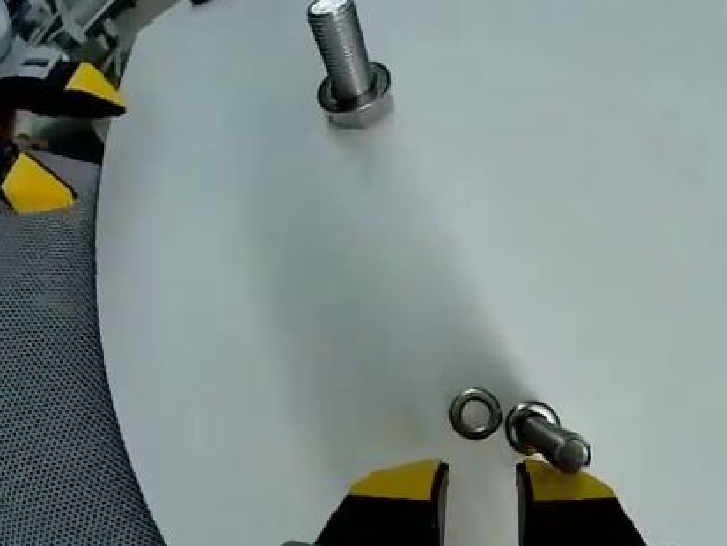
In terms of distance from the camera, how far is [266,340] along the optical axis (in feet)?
0.523

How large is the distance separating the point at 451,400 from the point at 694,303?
4.67 inches

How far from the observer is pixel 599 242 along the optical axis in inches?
5.34

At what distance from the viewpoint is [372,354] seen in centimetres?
14.6

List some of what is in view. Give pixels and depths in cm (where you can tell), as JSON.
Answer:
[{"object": "loose bolt", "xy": [546, 435]}, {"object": "washer", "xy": [476, 413], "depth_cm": 12.9}]

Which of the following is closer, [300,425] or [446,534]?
[446,534]

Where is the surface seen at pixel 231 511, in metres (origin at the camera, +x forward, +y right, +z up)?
(0.142, -0.070, -0.107)

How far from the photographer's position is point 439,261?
0.493ft

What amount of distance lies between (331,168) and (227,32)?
203mm

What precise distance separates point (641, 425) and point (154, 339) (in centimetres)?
23.7

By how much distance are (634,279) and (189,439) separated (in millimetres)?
220

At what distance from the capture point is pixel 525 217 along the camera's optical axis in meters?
0.147

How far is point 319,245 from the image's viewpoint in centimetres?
16.6

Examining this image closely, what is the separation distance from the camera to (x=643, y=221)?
0.436 ft

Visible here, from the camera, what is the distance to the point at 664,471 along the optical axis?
100mm

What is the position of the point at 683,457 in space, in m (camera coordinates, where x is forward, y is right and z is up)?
(0.098, 0.130, -0.078)

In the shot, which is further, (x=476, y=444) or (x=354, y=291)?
(x=354, y=291)
